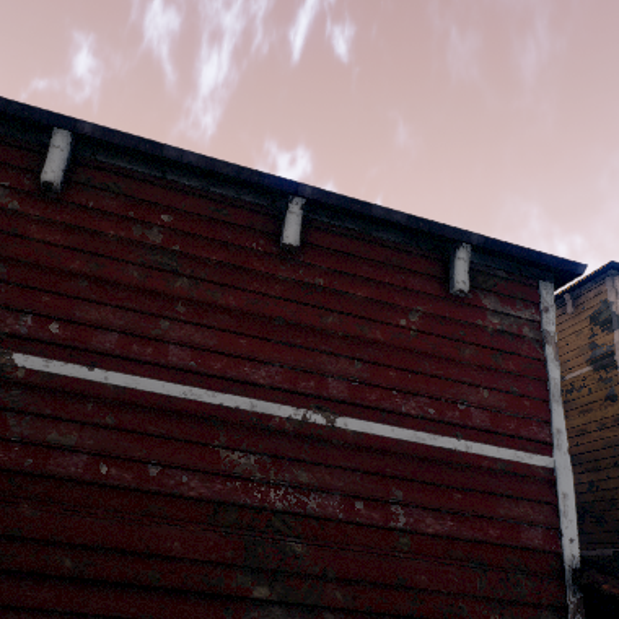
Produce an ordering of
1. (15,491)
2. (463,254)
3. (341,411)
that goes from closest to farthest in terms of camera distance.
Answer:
(15,491)
(341,411)
(463,254)

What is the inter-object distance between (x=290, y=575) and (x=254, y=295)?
2.35 m

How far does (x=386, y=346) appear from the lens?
4916mm

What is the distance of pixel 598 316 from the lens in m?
12.7

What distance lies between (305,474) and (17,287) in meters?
2.73

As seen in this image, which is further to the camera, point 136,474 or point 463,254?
point 463,254

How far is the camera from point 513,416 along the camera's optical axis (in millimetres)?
5062

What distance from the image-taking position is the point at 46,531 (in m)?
3.24

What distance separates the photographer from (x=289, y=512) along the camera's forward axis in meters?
3.90

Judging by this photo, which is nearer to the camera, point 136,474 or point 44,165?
point 136,474

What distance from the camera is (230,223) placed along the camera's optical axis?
4.90 m

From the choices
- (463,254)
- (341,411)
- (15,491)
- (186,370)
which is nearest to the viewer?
(15,491)

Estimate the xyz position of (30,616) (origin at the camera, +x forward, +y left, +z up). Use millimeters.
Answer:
(3003, 1828, -2001)

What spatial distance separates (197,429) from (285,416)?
2.44 ft

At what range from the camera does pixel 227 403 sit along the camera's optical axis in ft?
13.5

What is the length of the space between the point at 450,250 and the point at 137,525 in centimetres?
402

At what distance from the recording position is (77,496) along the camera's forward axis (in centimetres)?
343

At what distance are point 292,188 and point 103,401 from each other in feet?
8.47

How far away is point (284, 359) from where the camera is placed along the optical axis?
447 cm

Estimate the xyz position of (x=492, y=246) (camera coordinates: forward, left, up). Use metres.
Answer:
(5.59, -1.80, 0.59)

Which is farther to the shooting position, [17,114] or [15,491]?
[17,114]

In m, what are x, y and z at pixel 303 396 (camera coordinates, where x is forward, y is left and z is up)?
(4.39, 0.06, -0.75)

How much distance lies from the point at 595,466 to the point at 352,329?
9.37m
